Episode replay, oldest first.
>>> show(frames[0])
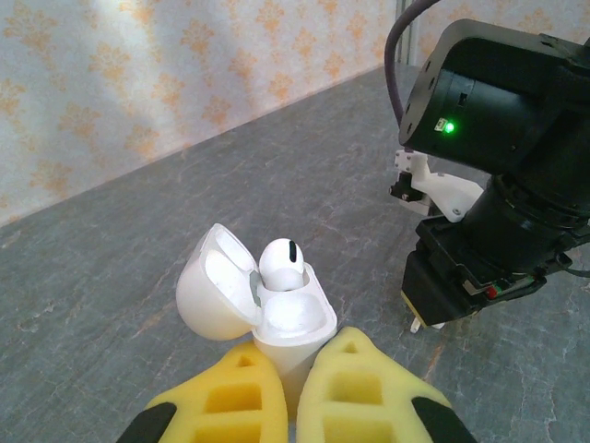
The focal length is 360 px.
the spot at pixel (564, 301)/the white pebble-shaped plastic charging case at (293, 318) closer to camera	the white pebble-shaped plastic charging case at (293, 318)
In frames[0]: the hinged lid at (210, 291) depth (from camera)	3 in
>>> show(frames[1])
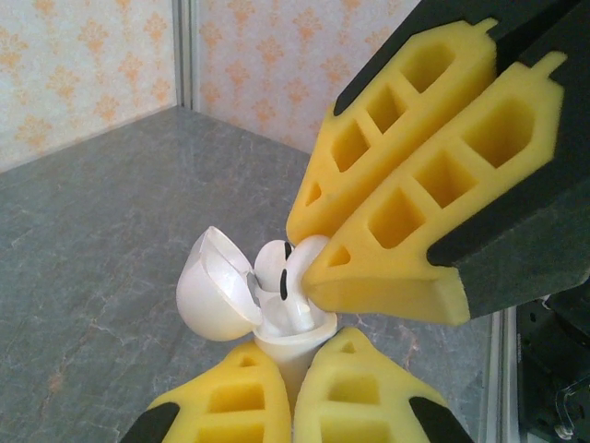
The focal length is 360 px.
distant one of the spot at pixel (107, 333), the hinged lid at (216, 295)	the spot at pixel (107, 333)
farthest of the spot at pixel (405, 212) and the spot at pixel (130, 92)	the spot at pixel (130, 92)
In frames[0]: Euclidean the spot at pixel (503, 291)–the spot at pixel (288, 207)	11 in
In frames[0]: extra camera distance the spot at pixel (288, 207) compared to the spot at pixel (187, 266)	15 in
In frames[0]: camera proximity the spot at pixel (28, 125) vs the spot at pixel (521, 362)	the spot at pixel (521, 362)
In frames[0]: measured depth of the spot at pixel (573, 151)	7 in
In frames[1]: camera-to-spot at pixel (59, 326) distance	14 in
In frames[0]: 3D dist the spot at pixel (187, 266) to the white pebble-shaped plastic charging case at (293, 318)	1 in
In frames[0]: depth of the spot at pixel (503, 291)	9 in
